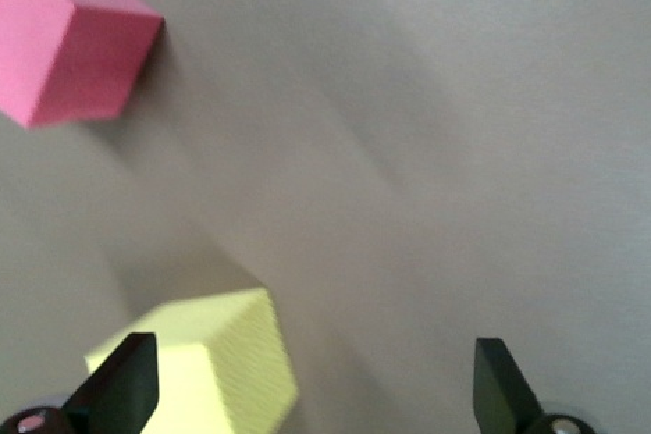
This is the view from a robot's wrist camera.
The pink block located at (35, 31) lies to the gripper's left.
The distance between the camera and the pink block located at (35, 31) comes out to 21.9 cm.
